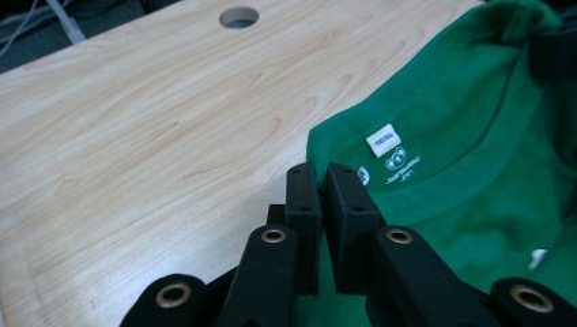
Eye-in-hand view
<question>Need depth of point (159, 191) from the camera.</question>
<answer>23.4 centimetres</answer>
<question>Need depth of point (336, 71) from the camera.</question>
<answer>30.5 centimetres</answer>
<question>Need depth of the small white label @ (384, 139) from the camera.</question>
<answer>14.7 centimetres</answer>
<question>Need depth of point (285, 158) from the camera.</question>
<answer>24.8 centimetres</answer>
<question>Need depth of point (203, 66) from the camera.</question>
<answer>31.7 centimetres</answer>
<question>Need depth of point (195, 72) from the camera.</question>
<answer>31.1 centimetres</answer>
